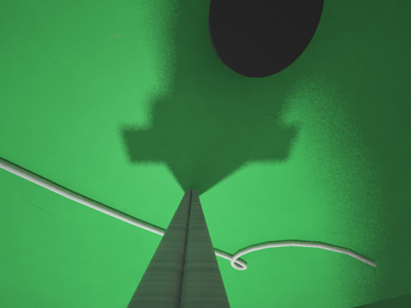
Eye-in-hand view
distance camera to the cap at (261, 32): 6.4 centimeters.
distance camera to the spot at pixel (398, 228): 16.2 centimeters.
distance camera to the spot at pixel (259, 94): 9.4 centimeters.
